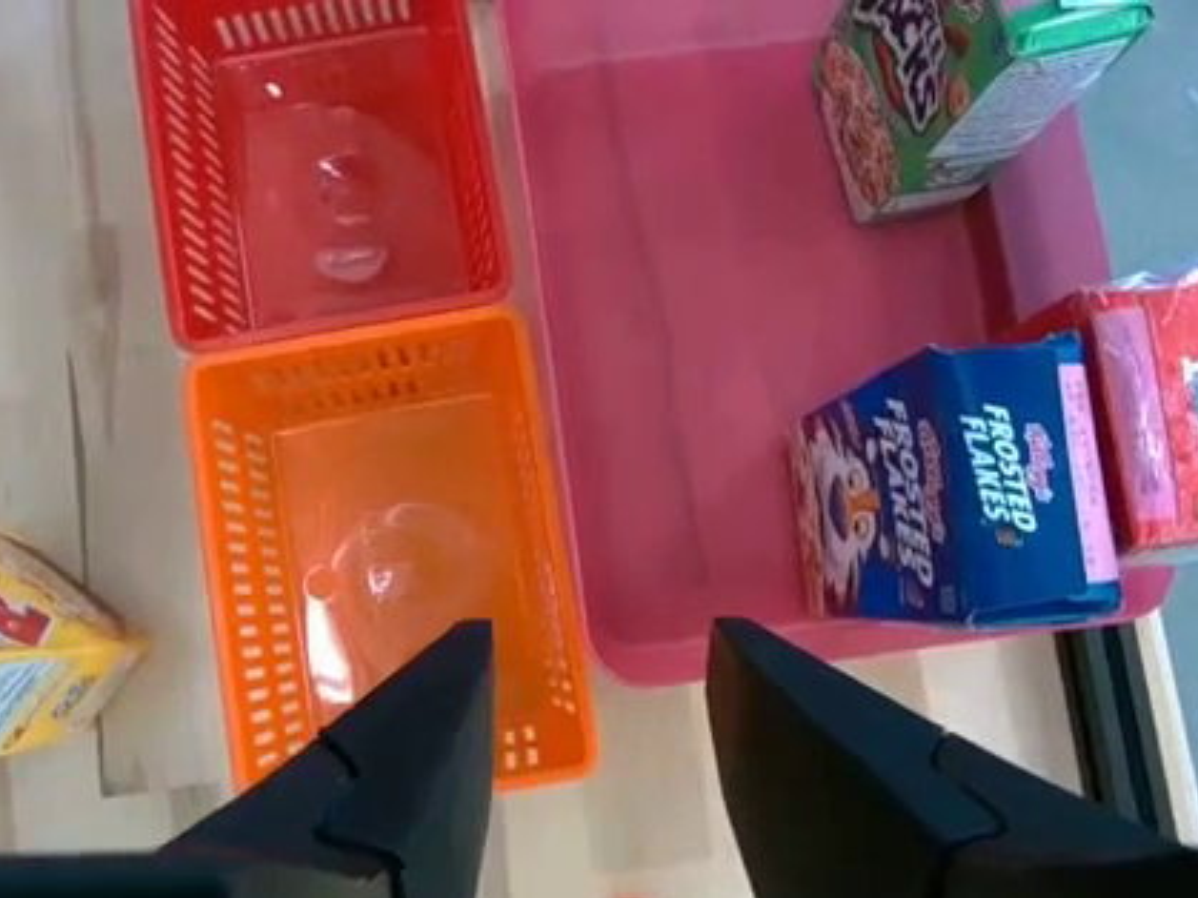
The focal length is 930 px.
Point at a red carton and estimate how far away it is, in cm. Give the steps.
Position in the image: (1182, 416)
Edge pixels: (1116, 284), (1188, 551)
Size in the image = sqrt((1188 - 1116)**2 + (551 - 284)**2) = 277 px
Real size ~ 6.9 cm
Distance = focal length * real size / size in the image = 930 * 6.9 / 277 = 23.2 cm
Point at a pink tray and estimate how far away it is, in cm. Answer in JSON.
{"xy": [681, 341], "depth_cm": 36.1}
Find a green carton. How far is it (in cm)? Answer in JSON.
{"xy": [967, 84], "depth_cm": 27.1}
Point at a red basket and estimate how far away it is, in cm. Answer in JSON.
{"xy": [324, 158], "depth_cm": 36.8}
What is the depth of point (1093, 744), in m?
0.335
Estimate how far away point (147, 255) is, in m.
0.365
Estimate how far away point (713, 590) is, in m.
0.350
